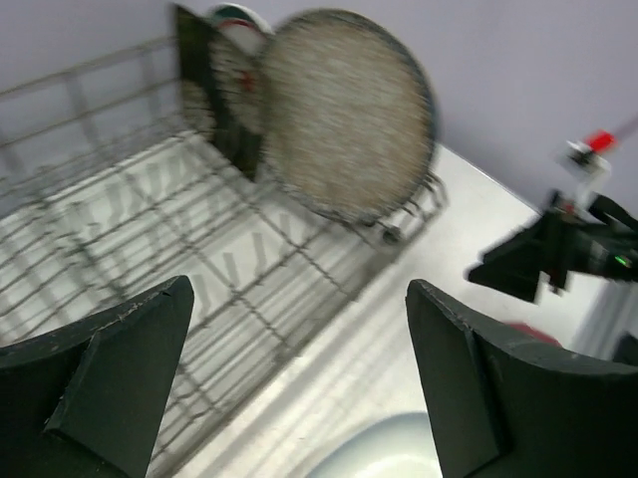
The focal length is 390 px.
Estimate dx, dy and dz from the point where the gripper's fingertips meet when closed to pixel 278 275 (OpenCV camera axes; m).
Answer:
(-0.042, 0.030, 0.413)

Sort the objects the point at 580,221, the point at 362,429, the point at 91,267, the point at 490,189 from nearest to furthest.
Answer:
1. the point at 580,221
2. the point at 362,429
3. the point at 91,267
4. the point at 490,189

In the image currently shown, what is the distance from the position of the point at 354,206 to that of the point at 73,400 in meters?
0.502

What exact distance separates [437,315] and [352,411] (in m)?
0.410

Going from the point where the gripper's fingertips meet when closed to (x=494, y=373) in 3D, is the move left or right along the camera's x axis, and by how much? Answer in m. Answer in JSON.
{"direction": "right", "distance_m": 0.042}

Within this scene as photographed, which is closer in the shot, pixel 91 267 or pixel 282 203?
pixel 91 267

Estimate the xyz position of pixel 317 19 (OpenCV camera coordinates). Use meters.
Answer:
(0.007, -0.250, 0.435)

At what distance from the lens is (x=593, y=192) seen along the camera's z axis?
393 mm

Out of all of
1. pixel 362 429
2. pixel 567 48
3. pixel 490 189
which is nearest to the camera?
pixel 362 429

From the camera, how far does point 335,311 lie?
548 mm

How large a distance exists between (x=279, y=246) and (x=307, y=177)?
11.0cm

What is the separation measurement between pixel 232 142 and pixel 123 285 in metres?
0.250

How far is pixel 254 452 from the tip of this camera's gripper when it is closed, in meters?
0.367

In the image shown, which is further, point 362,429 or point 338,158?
point 338,158

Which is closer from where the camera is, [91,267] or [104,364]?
[104,364]

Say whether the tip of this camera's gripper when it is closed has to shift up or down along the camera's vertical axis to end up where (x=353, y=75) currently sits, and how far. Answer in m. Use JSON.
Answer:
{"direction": "up", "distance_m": 0.215}

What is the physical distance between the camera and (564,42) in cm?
60.1

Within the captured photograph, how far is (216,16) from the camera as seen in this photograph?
54.0cm

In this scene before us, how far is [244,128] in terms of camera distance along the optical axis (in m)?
0.539

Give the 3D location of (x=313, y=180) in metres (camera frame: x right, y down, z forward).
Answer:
(0.003, -0.091, 0.574)

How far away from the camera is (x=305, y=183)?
1.913ft

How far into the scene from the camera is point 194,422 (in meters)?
0.444

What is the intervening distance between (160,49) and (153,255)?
1.001ft

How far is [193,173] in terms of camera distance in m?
0.639

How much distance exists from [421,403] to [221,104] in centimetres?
48.3

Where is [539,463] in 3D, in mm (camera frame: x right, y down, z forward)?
(39, 38, 66)

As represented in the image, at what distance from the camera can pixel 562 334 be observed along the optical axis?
586 millimetres
